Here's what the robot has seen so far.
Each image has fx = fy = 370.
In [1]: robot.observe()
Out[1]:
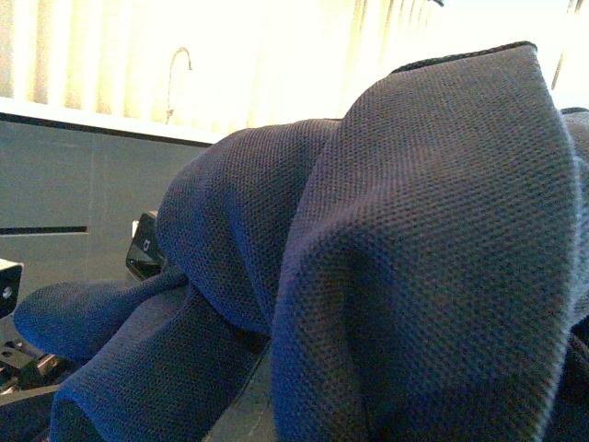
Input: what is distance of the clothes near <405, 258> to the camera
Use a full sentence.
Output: In camera coordinates, the clothes near <405, 258> have a depth of 5.7cm.
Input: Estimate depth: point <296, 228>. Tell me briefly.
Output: The z-distance from the camera to point <296, 228> is 6.4cm.
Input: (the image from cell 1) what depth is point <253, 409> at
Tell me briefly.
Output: Looking through the camera, point <253, 409> is about 6.2cm away.
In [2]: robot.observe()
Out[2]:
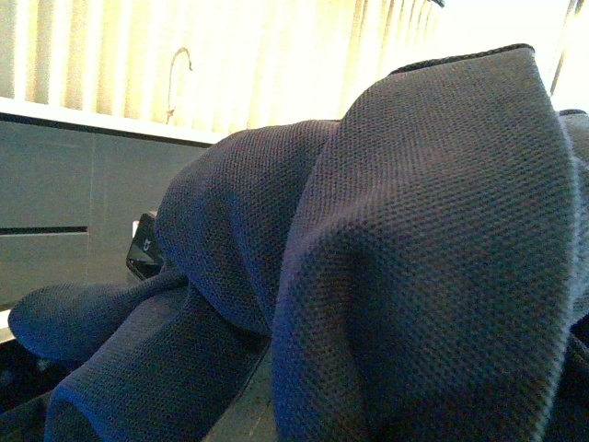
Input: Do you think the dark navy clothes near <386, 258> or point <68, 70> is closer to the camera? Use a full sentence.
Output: For the dark navy clothes near <386, 258> versus point <68, 70>, closer to the camera is the dark navy clothes near <386, 258>.
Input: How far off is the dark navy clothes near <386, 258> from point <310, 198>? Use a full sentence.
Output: The Euclidean distance from point <310, 198> to the dark navy clothes near <386, 258> measures 1.7cm.
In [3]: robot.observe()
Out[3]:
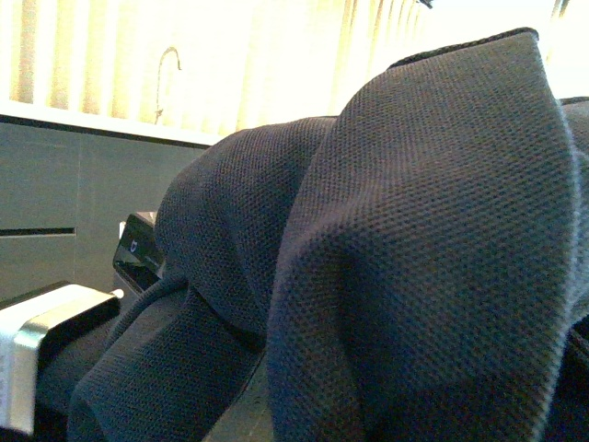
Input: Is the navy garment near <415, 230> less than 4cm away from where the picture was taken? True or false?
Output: False.
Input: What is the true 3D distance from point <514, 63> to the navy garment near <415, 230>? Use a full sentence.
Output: Going straight from point <514, 63> to the navy garment near <415, 230> covers 3.9cm.
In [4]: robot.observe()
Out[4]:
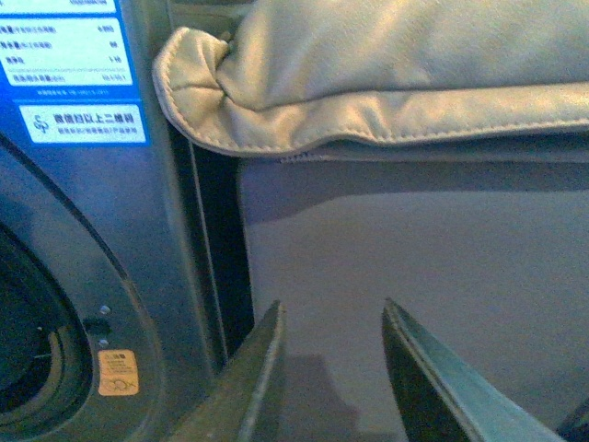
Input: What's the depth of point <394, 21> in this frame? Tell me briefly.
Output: The camera sees point <394, 21> at a depth of 17.9cm.
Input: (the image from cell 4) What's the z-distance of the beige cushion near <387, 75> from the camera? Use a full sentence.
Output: The distance from the camera to the beige cushion near <387, 75> is 18.3cm.
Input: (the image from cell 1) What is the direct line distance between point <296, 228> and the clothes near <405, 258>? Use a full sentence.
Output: A straight line from point <296, 228> to the clothes near <405, 258> would be 1.9cm long.
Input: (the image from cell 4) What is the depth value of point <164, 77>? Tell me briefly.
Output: Point <164, 77> appears at a camera distance of 16.0cm.
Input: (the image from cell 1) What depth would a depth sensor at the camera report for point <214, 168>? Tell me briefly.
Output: The depth at point <214, 168> is 8.0cm.
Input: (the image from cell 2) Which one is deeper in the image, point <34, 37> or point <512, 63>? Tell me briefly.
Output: For point <512, 63> versus point <34, 37>, the deeper object is point <34, 37>.
